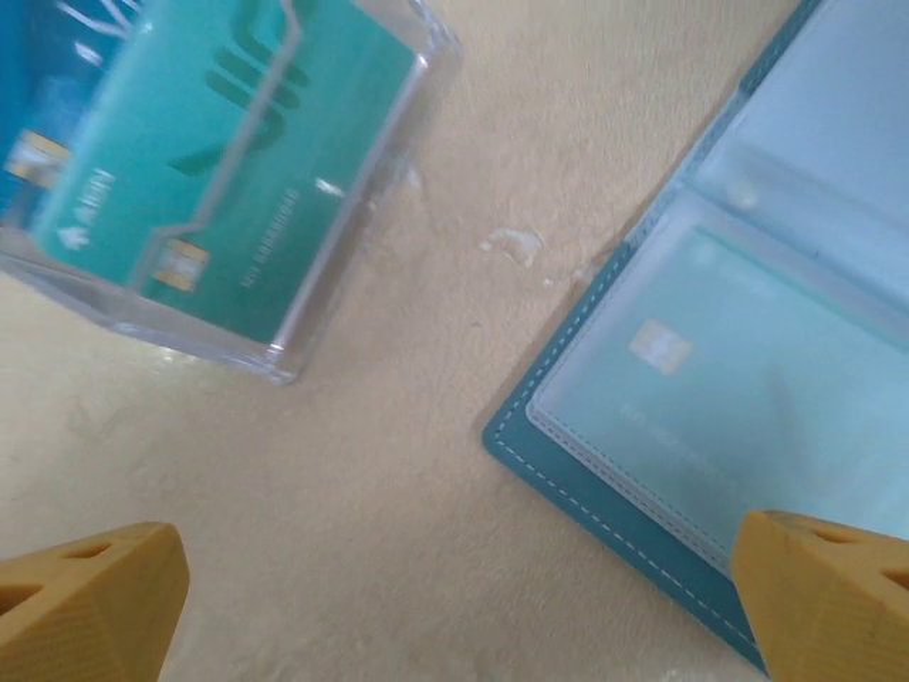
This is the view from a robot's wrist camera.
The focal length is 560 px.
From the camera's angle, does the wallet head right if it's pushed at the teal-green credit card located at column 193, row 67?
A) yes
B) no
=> B) no
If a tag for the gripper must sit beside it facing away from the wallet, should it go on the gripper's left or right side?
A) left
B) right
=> A) left
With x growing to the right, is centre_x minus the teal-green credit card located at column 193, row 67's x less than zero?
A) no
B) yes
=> A) no
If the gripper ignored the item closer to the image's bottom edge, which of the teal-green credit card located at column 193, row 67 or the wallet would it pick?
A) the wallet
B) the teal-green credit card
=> B) the teal-green credit card
